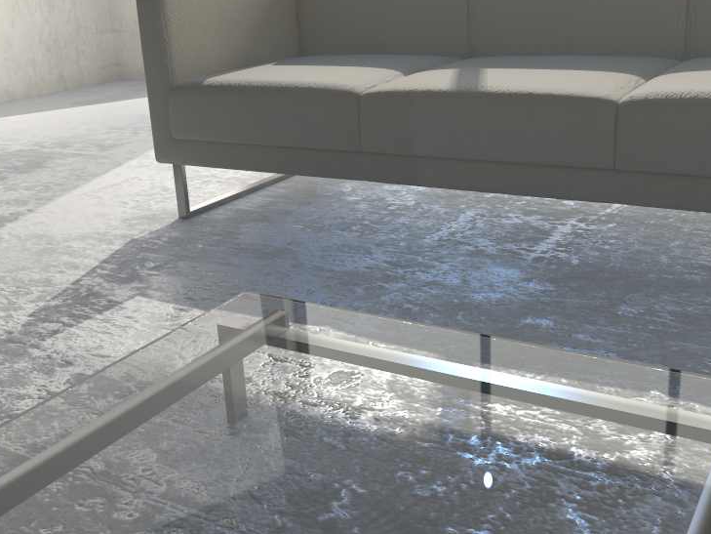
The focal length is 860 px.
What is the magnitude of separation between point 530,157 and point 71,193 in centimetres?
155

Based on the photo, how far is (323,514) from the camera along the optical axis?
742 millimetres

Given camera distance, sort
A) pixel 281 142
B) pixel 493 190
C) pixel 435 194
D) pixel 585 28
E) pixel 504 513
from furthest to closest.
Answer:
pixel 435 194, pixel 585 28, pixel 281 142, pixel 493 190, pixel 504 513

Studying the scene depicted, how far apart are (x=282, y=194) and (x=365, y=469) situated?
1781 millimetres

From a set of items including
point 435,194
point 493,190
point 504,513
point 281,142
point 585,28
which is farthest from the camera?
point 435,194

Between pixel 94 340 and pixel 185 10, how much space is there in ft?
3.33

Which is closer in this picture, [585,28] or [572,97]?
[572,97]

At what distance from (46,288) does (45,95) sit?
352cm

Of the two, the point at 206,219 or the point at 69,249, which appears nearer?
the point at 69,249

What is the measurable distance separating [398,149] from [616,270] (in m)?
0.53

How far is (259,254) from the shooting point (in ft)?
6.62

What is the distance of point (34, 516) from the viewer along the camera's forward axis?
0.76m

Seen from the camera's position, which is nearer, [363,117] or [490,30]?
[363,117]

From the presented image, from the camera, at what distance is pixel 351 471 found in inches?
31.6

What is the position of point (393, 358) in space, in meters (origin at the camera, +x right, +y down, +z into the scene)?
(0.04, 0.11, 1.02)

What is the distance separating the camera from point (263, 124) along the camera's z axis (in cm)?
206

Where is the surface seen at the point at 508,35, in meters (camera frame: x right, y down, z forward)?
(0.41, -0.62, 2.31)

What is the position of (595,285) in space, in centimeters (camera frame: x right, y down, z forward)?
(47, 4, 172)

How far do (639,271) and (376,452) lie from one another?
3.66 ft

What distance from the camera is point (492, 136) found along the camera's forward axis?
177cm

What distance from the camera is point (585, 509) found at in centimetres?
73

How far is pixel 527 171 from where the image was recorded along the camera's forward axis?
5.83 ft

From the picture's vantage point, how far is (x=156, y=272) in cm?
193
